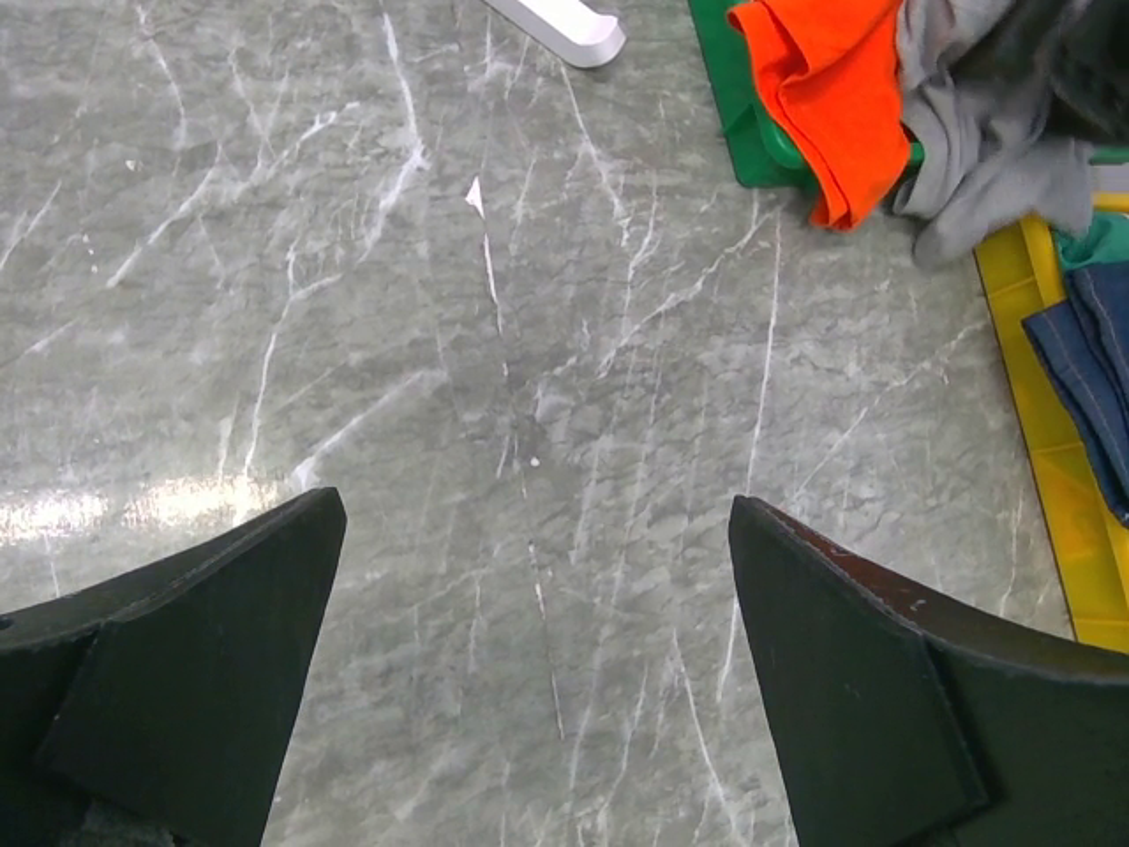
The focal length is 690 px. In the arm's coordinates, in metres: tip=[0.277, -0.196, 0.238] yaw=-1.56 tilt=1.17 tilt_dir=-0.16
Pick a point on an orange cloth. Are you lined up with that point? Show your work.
Orange cloth: at (824, 57)
Spot straight below the gripper: (391, 566)
Gap right in the picture ≈ 0.212 m
Gap up in the picture ≈ 0.295 m
Picture right, in the arm's axes = (cos(yaw), sin(yaw)) = (cos(-1.56), sin(-1.56)) = (0.011, -1.000)
Picture up, in the arm's axes = (-sin(yaw), cos(yaw)) = (1.000, 0.011)
Move = gap right × picture right + gap up × picture up = 0.212 × (0.011, -1.000) + 0.295 × (1.000, 0.011) = (0.297, -0.209) m
Goal = tip + move = (0.277, -0.196) + (0.297, -0.209) = (0.574, -0.405) m
Distance to move = √(0.297² + (-0.209)²) = 0.363 m
Lined up (within 0.02 m)? 0.363 ≥ 0.02, so no
